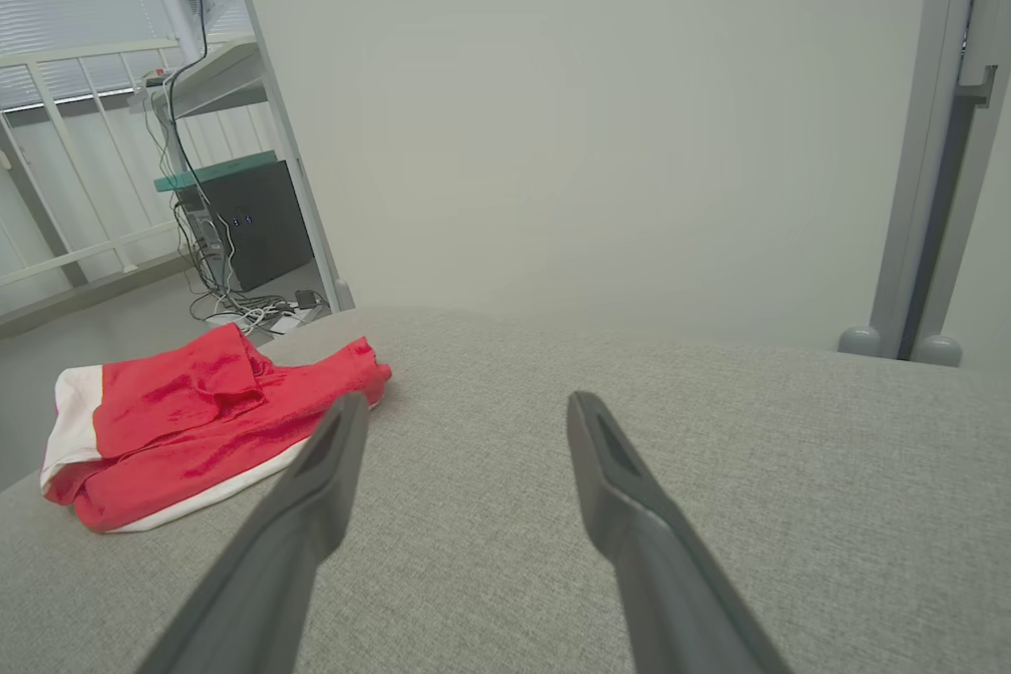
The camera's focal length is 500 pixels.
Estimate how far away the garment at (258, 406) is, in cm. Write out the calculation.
Actual size ≈ 23.8 cm
Opposite edges: (41, 467), (391, 370)
Apparent size = √((391 - 41)² + (467 - 370)²) = 363 px
Distance from the camera = focal length × actual size / apparent size = 500 × 23.8 / 363 = 32.8 cm
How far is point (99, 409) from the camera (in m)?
0.372
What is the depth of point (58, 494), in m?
0.311
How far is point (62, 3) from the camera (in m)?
2.243
